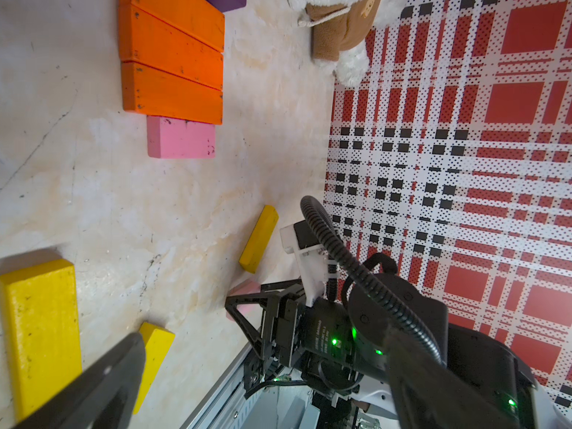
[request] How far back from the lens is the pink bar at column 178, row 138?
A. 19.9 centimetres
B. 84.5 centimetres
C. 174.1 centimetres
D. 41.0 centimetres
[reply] A.
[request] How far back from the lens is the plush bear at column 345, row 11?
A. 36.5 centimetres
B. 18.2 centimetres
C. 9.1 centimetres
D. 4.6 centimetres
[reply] A.
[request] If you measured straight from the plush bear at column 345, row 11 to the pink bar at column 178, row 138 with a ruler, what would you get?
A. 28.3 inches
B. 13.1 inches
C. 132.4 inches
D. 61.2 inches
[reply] B.
